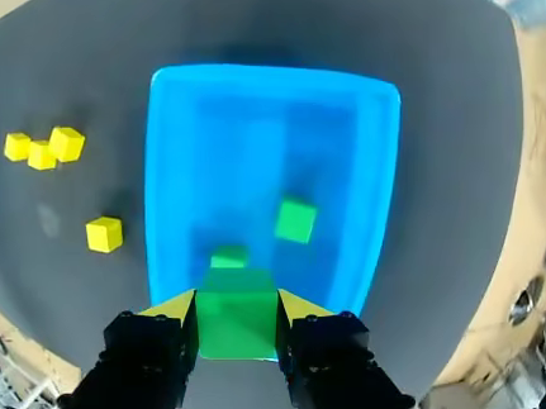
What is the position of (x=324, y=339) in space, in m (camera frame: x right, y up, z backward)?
(0.023, -0.058, -0.103)

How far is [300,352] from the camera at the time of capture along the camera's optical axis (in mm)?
97

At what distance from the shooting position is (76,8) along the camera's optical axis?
0.20 m

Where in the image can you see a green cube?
(236, 317)

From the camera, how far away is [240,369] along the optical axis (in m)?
0.30

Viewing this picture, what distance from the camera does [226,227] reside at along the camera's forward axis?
25.2cm

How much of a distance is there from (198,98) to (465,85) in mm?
271

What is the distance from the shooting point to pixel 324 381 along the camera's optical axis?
0.269 ft

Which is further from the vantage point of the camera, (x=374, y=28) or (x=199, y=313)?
(x=374, y=28)

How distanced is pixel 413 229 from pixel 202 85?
0.24 meters

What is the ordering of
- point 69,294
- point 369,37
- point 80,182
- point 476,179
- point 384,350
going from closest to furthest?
point 369,37 → point 476,179 → point 80,182 → point 384,350 → point 69,294

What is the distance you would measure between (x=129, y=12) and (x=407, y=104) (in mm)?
307

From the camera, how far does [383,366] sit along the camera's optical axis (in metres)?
0.29

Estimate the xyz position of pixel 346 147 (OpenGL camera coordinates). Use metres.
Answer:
(0.065, 0.049, -0.226)

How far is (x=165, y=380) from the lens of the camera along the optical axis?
0.08 m

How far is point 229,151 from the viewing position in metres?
0.23

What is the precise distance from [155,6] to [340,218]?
0.29 m

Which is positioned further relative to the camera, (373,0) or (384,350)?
(384,350)
